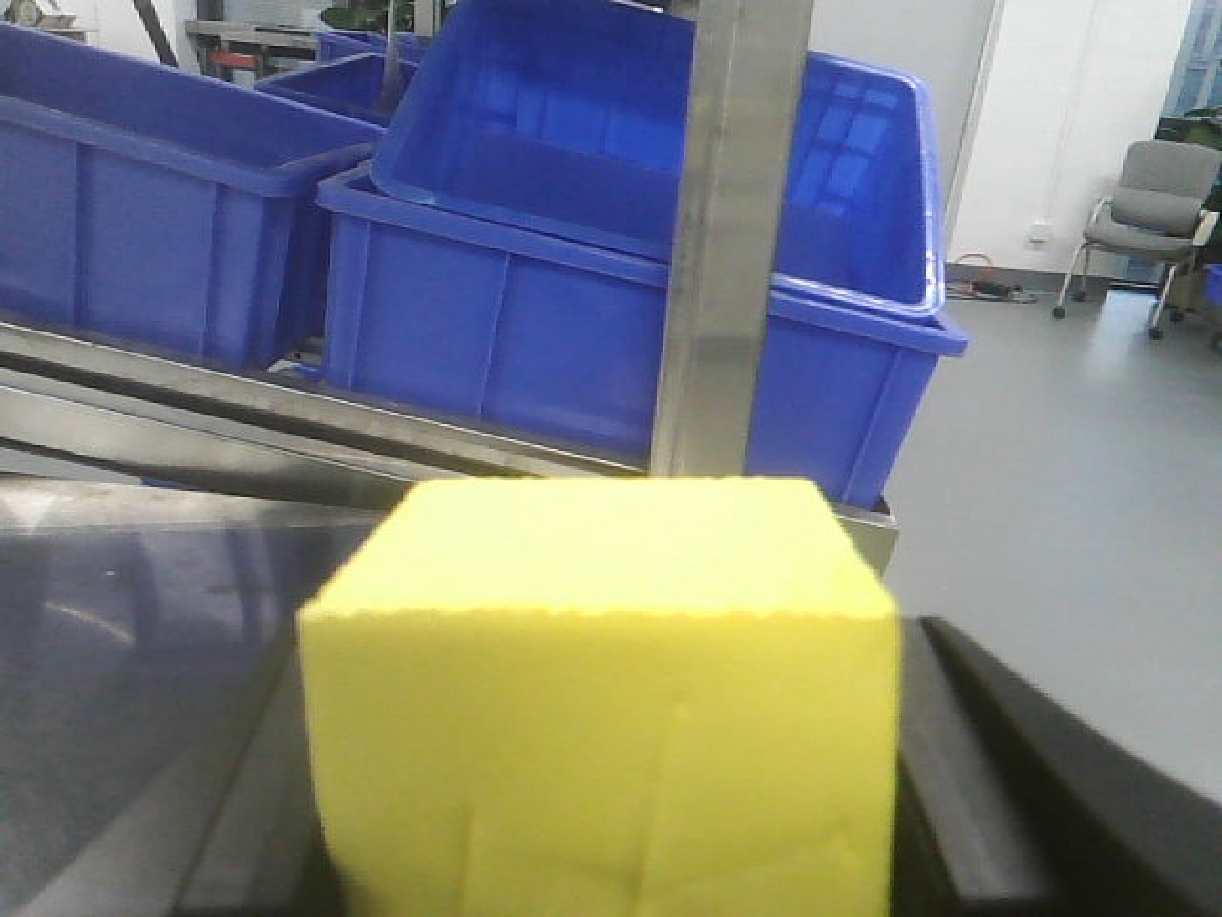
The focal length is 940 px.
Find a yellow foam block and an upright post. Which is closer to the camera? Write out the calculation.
Yellow foam block: pixel (600, 686), depth ≈ 7.5 cm
Upright post: pixel (736, 230), depth ≈ 59.3 cm
Comparison: 7.5 < 59.3
Closer to the camera: yellow foam block
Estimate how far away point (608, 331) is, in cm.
69.3
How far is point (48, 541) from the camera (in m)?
0.574
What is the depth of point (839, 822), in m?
0.080
